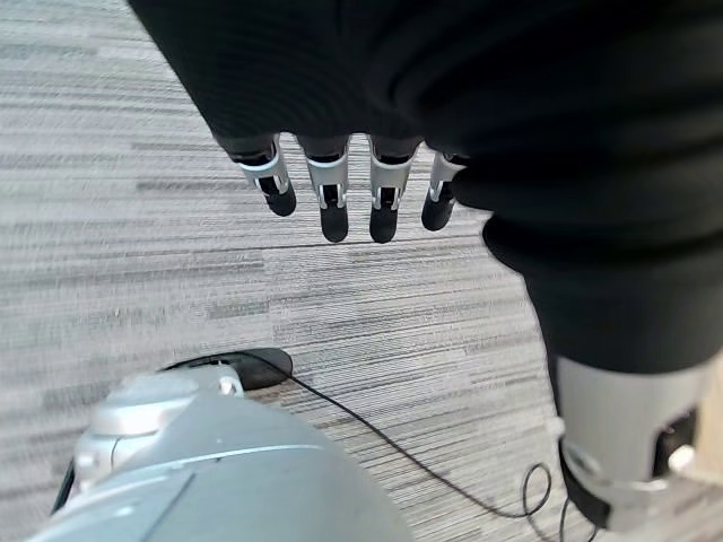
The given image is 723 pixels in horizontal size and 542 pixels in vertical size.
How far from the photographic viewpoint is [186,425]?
177 mm

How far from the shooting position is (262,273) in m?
0.54

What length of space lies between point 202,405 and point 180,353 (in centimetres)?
34.3

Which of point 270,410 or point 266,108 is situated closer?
point 266,108

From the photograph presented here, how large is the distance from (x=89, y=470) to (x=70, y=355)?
27.5 centimetres

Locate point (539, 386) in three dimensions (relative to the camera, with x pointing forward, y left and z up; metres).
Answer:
(0.706, -0.338, -0.189)

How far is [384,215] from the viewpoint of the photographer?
7.29 inches

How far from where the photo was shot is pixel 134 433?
0.27 m

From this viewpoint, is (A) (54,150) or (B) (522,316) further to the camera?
(B) (522,316)

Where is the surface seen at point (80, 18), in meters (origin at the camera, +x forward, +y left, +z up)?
(0.501, 0.417, 0.395)

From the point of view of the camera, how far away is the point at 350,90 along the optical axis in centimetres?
6.7

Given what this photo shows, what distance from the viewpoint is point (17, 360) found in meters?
0.45

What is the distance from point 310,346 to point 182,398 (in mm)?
267

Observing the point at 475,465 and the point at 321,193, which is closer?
the point at 321,193

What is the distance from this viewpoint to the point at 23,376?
44.7cm

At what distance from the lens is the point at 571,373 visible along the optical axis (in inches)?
2.66

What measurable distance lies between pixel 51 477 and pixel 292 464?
1.675ft

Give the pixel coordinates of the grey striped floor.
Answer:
(171, 272)
